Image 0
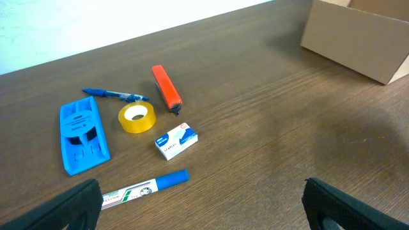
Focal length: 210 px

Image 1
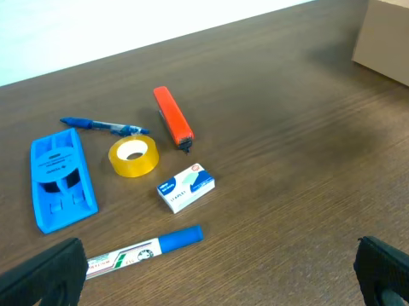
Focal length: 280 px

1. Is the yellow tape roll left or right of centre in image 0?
left
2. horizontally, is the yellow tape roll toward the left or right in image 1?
left
